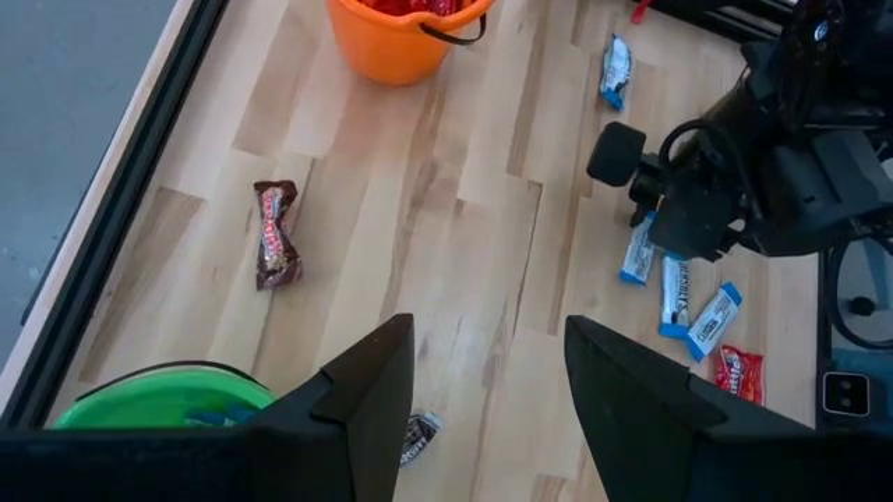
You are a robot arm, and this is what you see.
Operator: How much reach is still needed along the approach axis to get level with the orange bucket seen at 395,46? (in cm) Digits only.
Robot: 32
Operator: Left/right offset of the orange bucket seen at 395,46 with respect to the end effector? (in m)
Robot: 0.06 to the left
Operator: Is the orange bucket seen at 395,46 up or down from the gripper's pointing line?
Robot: up
